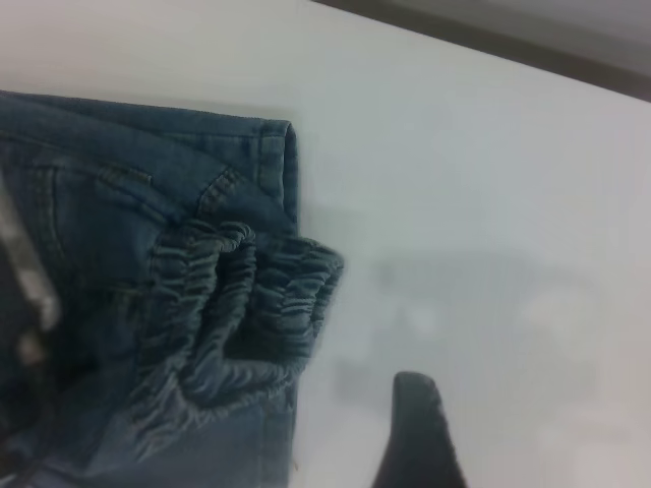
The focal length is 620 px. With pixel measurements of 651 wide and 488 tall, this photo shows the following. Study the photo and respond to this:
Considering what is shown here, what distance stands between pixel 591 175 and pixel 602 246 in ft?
0.156

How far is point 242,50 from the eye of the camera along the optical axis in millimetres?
423

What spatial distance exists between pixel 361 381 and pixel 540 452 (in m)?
0.120

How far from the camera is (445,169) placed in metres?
0.412

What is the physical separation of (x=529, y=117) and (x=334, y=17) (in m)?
0.149

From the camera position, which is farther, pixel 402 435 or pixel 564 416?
pixel 564 416

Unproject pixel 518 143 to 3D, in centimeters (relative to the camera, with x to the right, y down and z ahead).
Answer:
(13.2, -7.1, 41.4)

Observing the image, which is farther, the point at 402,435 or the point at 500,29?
the point at 500,29

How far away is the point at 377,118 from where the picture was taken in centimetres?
41.7

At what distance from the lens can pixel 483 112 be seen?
1.367ft

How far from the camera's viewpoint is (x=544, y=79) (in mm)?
422

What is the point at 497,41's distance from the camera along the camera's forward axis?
446 mm

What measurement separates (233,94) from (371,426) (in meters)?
0.237

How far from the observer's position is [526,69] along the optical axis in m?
0.424

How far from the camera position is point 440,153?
413 millimetres

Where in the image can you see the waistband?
[245,306]

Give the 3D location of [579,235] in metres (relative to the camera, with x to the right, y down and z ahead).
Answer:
(0.169, -0.009, 0.406)
